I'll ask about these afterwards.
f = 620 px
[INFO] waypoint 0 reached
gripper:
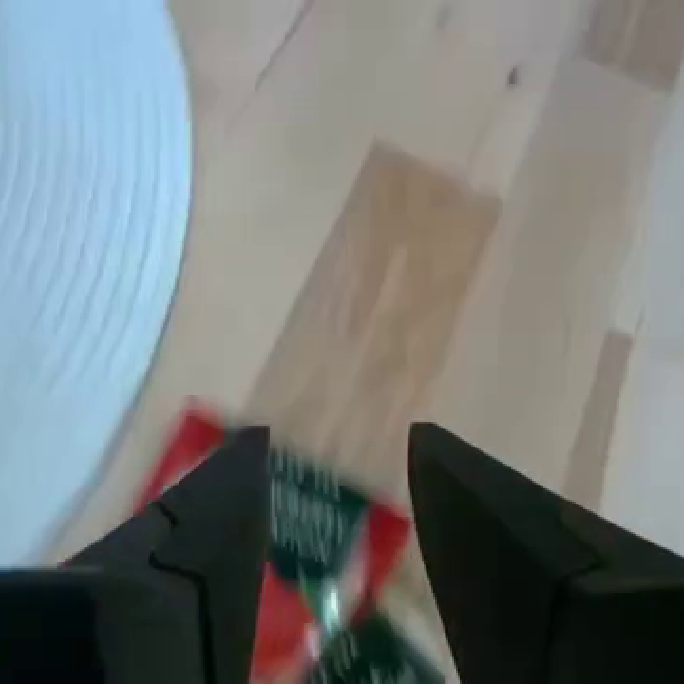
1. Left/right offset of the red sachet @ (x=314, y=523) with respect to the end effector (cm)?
left: 0.4 centimeters
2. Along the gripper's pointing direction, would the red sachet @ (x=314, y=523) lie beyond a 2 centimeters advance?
yes
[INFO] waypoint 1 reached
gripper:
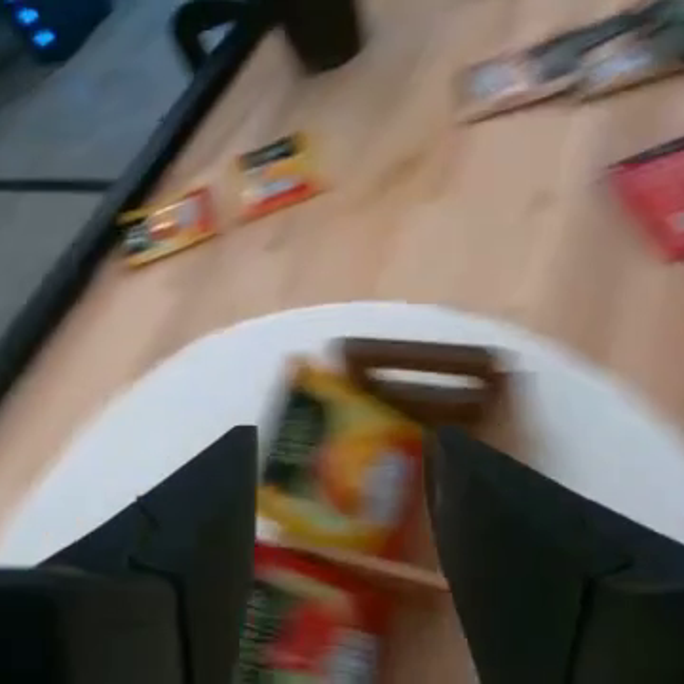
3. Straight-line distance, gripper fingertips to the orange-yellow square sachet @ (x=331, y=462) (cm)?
roughly 13.2 centimeters
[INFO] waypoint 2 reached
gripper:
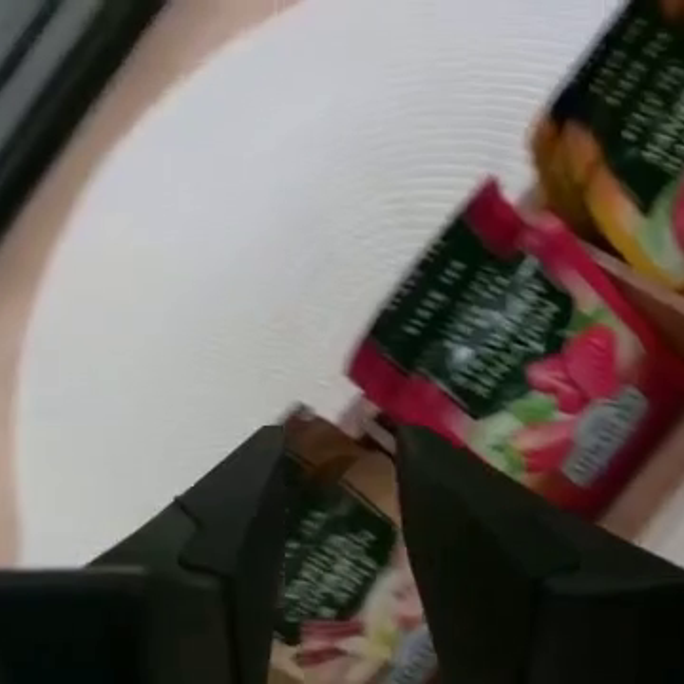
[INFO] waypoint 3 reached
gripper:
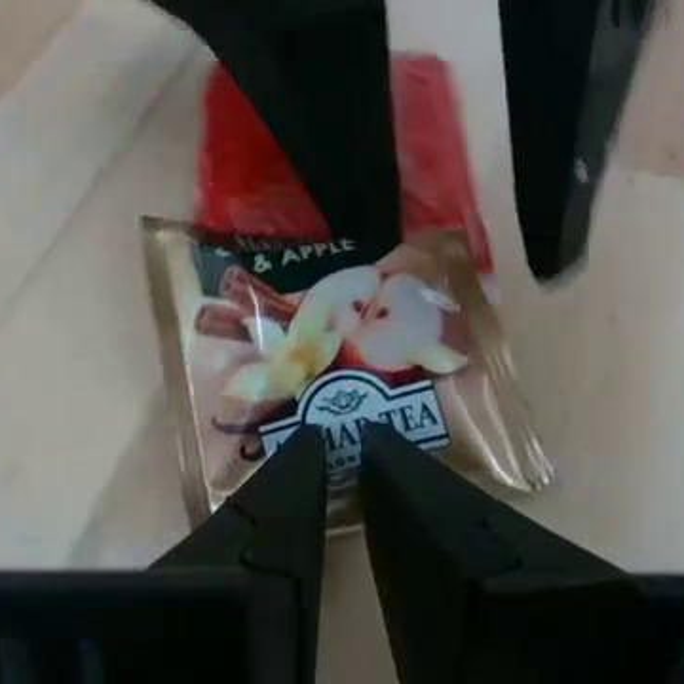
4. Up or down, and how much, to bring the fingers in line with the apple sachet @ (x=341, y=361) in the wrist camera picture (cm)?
up: 1.6 centimeters
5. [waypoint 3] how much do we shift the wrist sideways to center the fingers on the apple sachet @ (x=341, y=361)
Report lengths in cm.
left: 0.1 centimeters
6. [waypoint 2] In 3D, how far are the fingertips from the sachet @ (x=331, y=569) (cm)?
roughly 5.8 centimeters
